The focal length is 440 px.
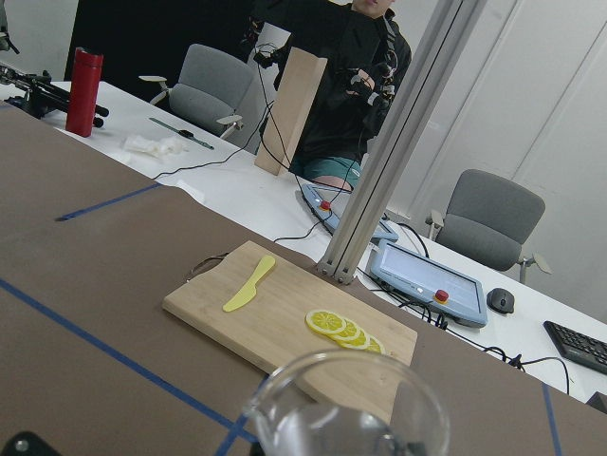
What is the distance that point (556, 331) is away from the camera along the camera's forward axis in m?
1.146

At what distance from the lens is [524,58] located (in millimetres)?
2249

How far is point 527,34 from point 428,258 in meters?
1.653

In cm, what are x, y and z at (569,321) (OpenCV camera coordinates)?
(76.8, 27.5, 126.8)

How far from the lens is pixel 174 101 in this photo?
8.332ft

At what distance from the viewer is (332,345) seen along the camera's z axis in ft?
2.007

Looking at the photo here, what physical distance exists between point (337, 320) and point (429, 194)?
6.939 ft

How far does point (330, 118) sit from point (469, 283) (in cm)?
80.3

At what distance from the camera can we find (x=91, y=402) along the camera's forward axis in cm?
43.4

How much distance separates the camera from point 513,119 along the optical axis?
2.357 metres

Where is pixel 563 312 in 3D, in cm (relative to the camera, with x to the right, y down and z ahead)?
(78.0, 25.7, 131.7)

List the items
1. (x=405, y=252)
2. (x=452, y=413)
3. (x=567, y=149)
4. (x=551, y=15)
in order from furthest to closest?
(x=567, y=149)
(x=551, y=15)
(x=405, y=252)
(x=452, y=413)

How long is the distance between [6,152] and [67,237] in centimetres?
28.1

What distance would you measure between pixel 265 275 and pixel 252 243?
9.5 cm

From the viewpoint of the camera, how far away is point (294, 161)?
1661mm

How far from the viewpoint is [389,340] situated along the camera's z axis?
66.9 centimetres

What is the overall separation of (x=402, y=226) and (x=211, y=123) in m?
1.470

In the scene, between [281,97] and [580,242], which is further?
[580,242]

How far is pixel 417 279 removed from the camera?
1.096 metres

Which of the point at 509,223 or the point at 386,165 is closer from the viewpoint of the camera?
the point at 386,165

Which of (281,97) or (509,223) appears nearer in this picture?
(281,97)

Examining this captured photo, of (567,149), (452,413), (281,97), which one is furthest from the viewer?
(567,149)

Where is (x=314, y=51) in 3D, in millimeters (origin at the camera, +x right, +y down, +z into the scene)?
(29, -518, 1302)
